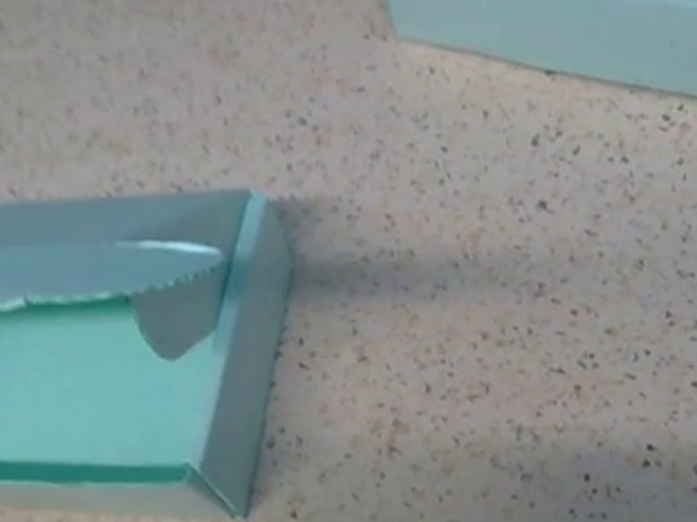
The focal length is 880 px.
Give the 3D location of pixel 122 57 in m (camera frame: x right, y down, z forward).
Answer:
(-0.110, -0.098, 0.433)

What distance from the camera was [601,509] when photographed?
0.254 m

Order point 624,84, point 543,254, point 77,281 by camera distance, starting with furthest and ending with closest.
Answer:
1. point 624,84
2. point 543,254
3. point 77,281

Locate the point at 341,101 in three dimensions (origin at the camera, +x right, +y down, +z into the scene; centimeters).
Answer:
(-0.3, -6.7, 38.0)

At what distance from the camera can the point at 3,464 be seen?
308 millimetres

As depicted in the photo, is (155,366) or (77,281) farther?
(155,366)

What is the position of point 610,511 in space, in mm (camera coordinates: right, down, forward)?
(77, 74, 253)

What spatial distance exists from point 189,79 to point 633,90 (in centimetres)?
19.5

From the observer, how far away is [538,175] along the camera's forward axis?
333mm

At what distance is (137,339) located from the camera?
1.075 feet

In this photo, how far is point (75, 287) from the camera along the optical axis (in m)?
0.183

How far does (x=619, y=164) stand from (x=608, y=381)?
9.0cm

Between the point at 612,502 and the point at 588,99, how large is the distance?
164mm

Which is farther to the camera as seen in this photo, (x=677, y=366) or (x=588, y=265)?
(x=588, y=265)

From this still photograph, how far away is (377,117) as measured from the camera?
14.57 inches

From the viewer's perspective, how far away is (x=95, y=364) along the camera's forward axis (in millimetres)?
326

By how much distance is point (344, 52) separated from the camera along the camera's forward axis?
398 millimetres

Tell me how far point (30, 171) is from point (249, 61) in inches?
4.40

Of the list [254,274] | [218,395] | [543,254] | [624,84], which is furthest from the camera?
[624,84]

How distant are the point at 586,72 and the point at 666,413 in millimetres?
147

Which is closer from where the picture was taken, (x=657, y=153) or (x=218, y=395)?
(x=218, y=395)

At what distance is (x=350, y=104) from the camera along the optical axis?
0.378 metres

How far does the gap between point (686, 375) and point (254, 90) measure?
22.2 centimetres
